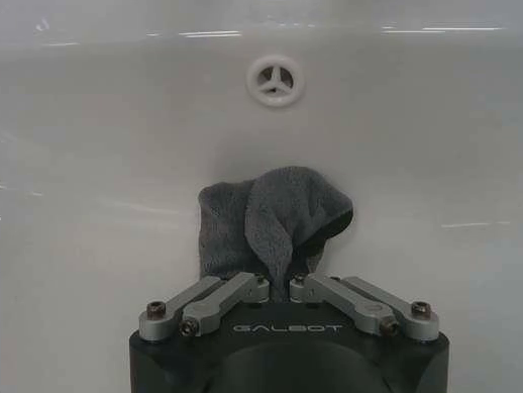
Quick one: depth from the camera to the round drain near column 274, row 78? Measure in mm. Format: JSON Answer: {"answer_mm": 195}
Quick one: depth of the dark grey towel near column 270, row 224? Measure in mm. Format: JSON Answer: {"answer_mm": 186}
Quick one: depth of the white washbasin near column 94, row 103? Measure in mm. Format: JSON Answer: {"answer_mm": 215}
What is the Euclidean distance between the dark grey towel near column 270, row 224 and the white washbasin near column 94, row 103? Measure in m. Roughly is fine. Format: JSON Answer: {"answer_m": 0.12}
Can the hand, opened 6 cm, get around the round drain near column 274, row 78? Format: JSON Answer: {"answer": true}
